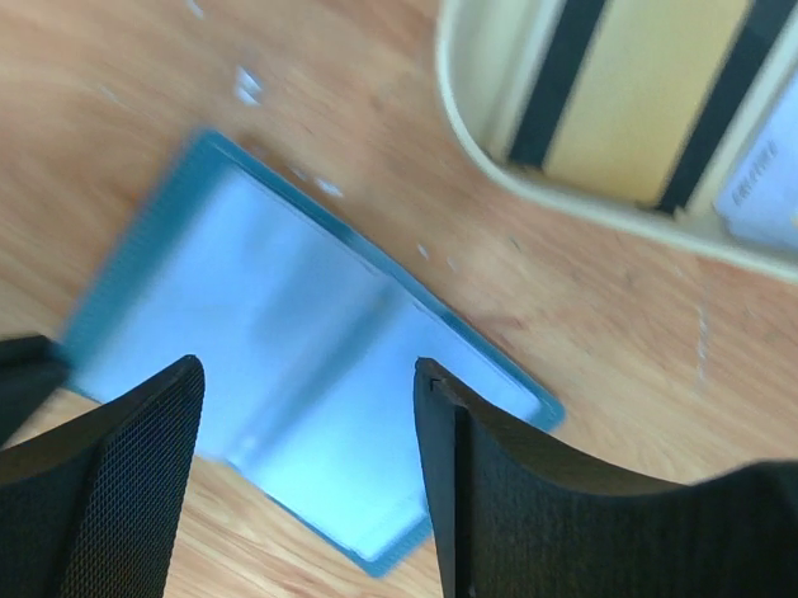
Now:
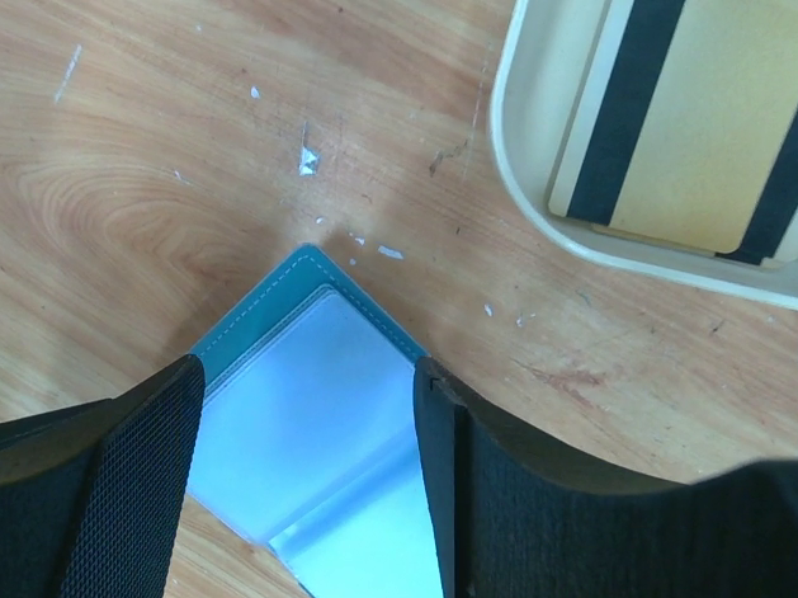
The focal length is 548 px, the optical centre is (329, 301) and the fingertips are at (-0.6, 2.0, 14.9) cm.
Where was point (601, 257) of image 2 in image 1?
[535, 203]
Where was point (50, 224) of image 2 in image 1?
out of view
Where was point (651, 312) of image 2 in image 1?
[573, 259]
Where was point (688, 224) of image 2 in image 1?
[615, 174]
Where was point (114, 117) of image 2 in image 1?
[41, 25]
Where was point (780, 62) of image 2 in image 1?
[706, 22]
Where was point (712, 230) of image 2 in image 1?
[635, 181]
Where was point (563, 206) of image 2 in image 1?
[505, 151]
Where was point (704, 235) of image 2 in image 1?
[628, 185]
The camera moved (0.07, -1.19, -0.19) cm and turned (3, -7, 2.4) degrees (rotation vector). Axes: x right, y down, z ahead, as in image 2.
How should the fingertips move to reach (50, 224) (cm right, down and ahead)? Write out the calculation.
Match in image 1: out of view, so can't triangulate
Depth ~ 21.0 cm
Right of the camera = (x - centre x) * depth / focal length = (50 - 329) * 21.0 / 548 = -10.7 cm
Down from the camera = (y - centre y) * depth / focal length = (224 - 301) * 21.0 / 548 = -3.0 cm
From the fingertips = (right, down, depth) - fingertips = (-10.7, -3.0, 21.0) - (-0.6, 2.0, 14.9) = (-10.1, -5.0, 6.1) cm
Between the fingers? no
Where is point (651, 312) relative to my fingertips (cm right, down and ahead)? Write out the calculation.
Match in image 1: (573, 259)
Lens distortion: small
Corrected for the turn = (573, 259) rotated by (-3, 7, -2.4) degrees = (656, 274)
Shift in y = 274 - 312 = -38 px
Pixels from centre = 274 - 301 = -27 px
Depth = (focal length * move down - pixels from centre * move ahead) / shift = (548 * (-1.19) - (-27) * (-0.19)) / (-38) = (-652.12 - 5.13) / (-38) = -657.25 / (-38) = 17.3 cm
Right of the camera = (x - centre x) * depth / focal length = (651 - 329) * 17.3 / 548 = 10.2 cm
Down from the camera = (y - centre y) * depth / focal length = (312 - 301) * 17.3 / 548 = 0.3 cm
From the fingertips = (right, down, depth) - fingertips = (10.2, 0.3, 17.3) - (-0.6, 2.0, 14.9) = (10.8, -1.7, 2.4) cm
Between the fingers? no
